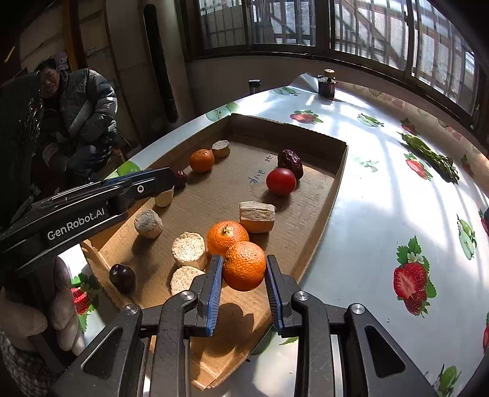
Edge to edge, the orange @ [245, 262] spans 2.4 cm.
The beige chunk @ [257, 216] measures 3.1 cm across.
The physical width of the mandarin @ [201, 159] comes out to 3.3 cm.
